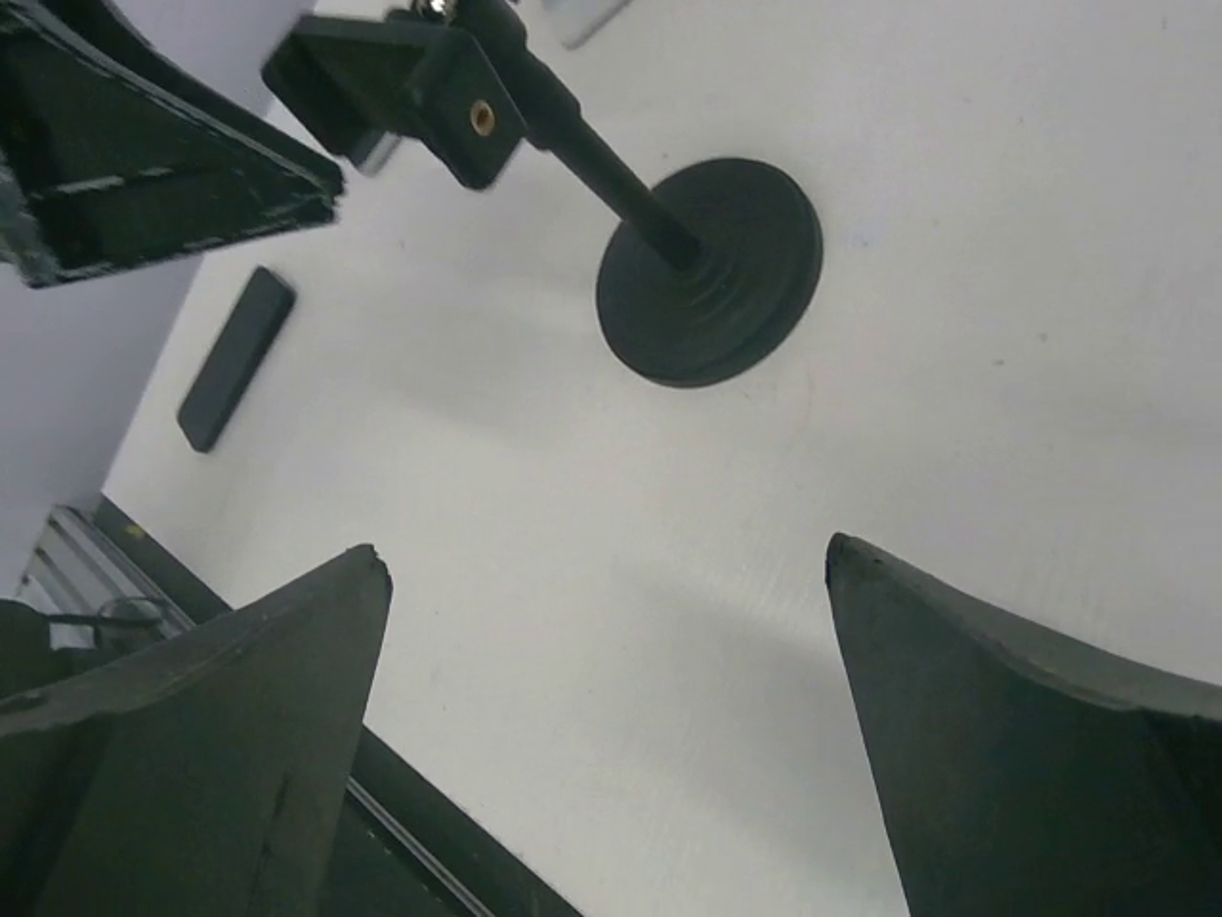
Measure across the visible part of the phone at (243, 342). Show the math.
Actual size ≈ 14.7 cm
Endpoints: (189, 440), (280, 277)
Size in the image = √((280 - 189)² + (440 - 277)²) = 187 px
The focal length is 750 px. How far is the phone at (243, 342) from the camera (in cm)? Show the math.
Depth = focal length × actual size / size in the image = 750 × 14.7 / 187 = 59.0 cm
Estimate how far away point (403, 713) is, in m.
0.386
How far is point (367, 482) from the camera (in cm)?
45.4
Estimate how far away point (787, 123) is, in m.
0.351
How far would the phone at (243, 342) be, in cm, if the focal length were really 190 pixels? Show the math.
Depth = focal length × actual size / size in the image = 190 × 14.7 / 187 = 14.9 cm
